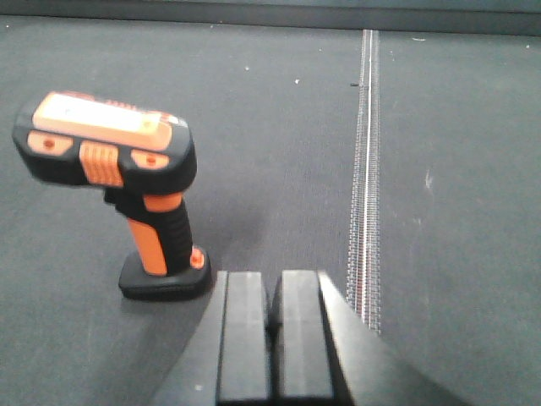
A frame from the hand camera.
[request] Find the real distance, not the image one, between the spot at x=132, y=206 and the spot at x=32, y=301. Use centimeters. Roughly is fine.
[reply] about 16 centimetres
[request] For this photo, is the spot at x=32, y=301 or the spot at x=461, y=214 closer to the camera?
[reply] the spot at x=32, y=301
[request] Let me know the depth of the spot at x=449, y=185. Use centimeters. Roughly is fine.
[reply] about 47 centimetres
